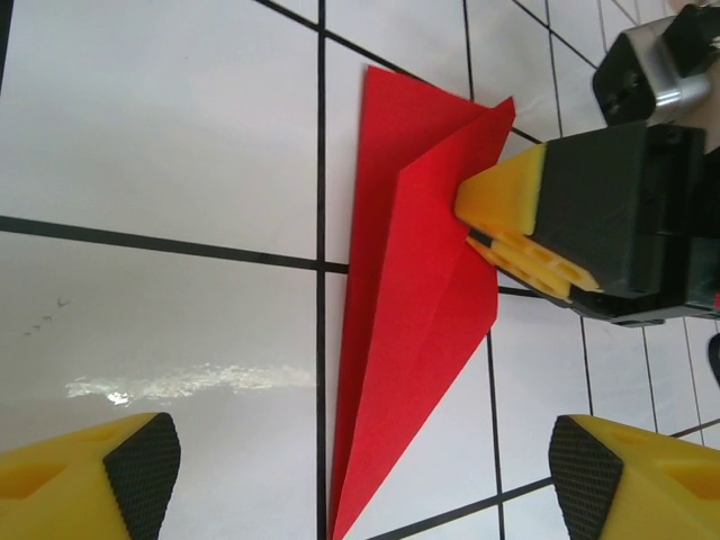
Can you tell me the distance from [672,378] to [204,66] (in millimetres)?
413

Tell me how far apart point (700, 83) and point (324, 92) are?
0.502 feet

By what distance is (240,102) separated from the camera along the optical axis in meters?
0.155

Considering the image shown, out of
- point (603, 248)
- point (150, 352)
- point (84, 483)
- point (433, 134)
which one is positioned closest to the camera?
point (84, 483)

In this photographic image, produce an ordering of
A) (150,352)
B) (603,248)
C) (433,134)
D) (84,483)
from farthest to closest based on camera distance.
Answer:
(433,134)
(603,248)
(150,352)
(84,483)

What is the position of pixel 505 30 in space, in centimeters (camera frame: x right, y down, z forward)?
(9.5, -15.5, 28.3)

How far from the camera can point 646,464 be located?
68mm

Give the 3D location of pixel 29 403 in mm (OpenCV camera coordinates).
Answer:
(-79, 32, 106)

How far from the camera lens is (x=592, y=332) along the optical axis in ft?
0.953

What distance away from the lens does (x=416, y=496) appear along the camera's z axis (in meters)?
0.177

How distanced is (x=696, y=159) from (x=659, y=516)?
0.469 ft

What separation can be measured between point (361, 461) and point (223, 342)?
0.067m

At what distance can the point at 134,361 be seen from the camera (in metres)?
0.122

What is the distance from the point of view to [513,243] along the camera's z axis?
0.175m

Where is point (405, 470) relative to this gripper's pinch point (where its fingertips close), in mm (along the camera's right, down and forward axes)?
(17, 44, 82)

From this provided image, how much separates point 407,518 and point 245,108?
0.165 m

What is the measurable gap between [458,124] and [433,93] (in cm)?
2.1

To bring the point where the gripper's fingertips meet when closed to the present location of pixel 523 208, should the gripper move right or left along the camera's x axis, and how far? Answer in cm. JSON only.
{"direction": "right", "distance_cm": 5.8}

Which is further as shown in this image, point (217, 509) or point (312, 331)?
point (312, 331)

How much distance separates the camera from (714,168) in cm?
15.4

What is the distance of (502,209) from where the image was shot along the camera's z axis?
168 millimetres

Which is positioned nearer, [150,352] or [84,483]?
[84,483]

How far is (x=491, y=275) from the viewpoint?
0.226 meters

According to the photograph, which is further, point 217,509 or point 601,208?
point 601,208

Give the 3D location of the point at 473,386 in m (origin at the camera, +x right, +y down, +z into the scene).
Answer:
(0.054, 0.053, 0.208)

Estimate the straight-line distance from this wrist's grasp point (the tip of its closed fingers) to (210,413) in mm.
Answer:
60

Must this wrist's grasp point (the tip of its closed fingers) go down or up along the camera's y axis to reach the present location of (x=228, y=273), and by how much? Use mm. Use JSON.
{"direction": "up", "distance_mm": 34}
